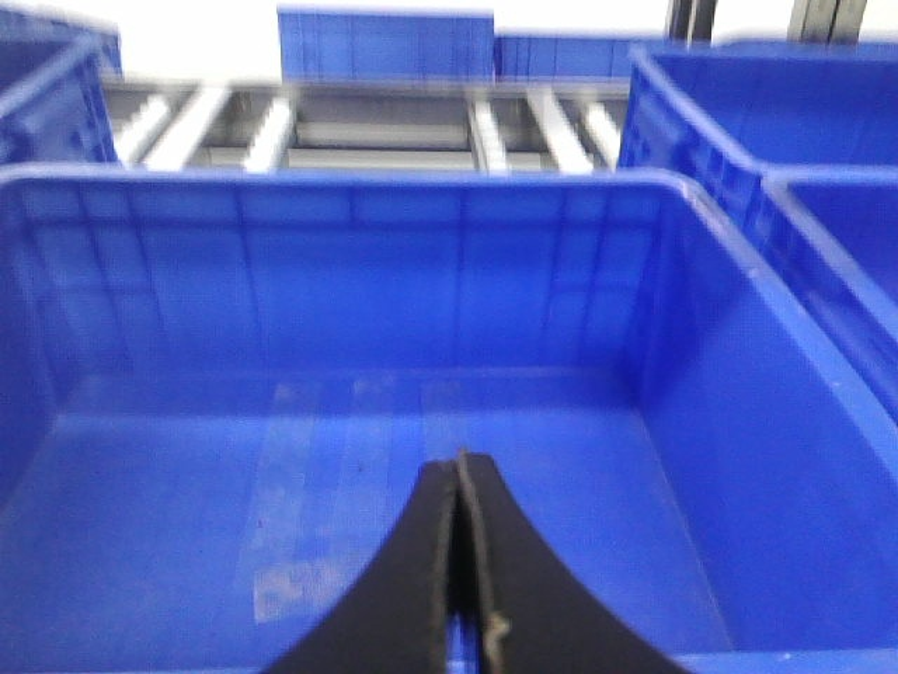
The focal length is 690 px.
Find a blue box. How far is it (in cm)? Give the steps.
Position in the image: (326, 45)
Edges: (281, 44), (491, 44)
Apparent span = 491 − 281 = 210 px
Physical span ≈ 32.7 cm
Distance from the camera = focal length × physical span ÷ apparent span = 690 × 32.7 ÷ 210 = 107.4 cm
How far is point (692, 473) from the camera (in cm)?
38.9
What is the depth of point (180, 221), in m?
0.408
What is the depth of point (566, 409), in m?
0.465
